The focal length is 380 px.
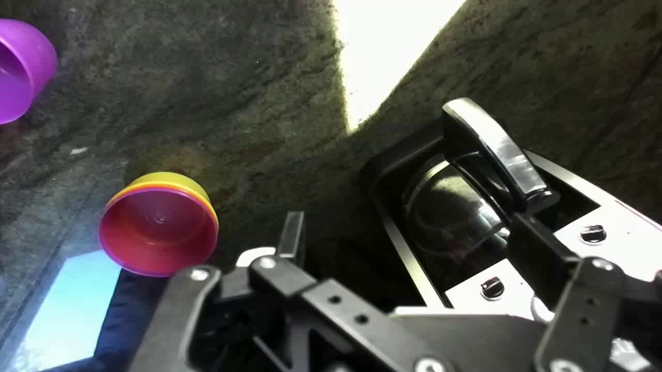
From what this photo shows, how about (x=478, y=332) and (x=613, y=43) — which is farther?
(x=613, y=43)

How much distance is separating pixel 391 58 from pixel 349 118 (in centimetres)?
8.3

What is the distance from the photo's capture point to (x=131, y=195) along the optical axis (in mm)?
424

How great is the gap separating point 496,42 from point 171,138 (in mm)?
393

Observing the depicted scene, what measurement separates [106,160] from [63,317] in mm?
258

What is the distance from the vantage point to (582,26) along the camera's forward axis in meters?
0.464

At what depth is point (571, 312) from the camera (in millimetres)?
88

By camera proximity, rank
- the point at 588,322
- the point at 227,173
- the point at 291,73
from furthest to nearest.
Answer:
the point at 227,173 > the point at 291,73 > the point at 588,322

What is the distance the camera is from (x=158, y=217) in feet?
1.482

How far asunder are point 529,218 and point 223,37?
13.44 inches

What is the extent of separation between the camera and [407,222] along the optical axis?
46.1cm

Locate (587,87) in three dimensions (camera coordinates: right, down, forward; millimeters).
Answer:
(342, -137, 513)

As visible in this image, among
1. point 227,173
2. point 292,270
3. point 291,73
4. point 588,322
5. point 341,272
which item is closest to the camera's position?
point 588,322

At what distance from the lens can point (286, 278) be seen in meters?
0.108

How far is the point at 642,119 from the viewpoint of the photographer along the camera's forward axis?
567 millimetres

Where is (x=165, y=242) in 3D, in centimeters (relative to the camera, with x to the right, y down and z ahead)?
(-20.4, 6.6, 46.1)

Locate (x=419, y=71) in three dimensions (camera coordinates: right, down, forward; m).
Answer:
(0.101, -0.138, 0.448)

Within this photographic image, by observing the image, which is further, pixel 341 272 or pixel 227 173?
pixel 341 272

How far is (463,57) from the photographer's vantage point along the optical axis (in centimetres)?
45.1

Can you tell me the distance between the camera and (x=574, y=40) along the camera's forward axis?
472mm

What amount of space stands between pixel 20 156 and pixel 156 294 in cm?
23.9

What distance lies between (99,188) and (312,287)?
42.8 centimetres
